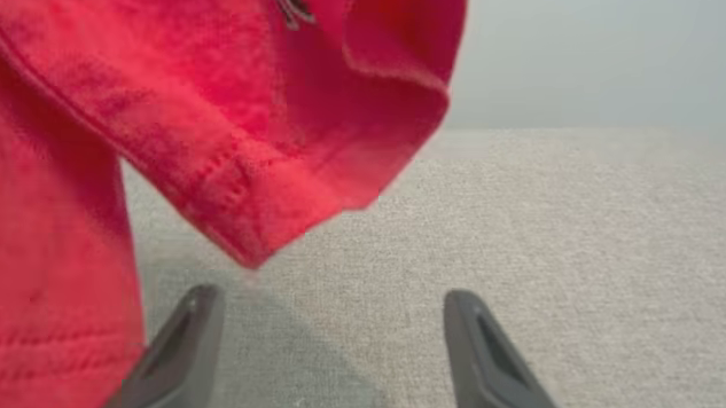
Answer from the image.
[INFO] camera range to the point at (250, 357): 0.21 m
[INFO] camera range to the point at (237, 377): 0.20 m
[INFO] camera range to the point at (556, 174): 0.35 m
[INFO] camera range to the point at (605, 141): 0.40 m
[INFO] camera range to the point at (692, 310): 0.24 m
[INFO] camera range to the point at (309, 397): 0.19 m
